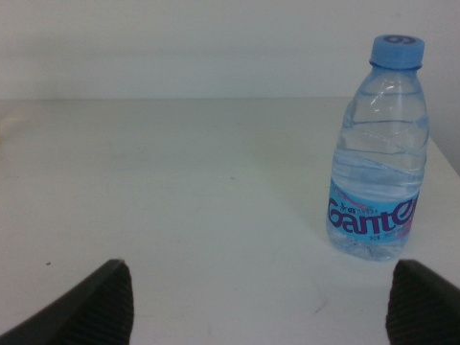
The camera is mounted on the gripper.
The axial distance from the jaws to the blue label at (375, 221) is 18.3 centimetres.
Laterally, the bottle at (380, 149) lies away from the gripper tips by 8.8 centimetres to the right.
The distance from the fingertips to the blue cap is 19.8 centimetres.
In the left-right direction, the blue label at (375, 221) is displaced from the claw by 9.1 centimetres to the right.
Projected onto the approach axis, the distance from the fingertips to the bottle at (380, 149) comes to 17.9 centimetres.
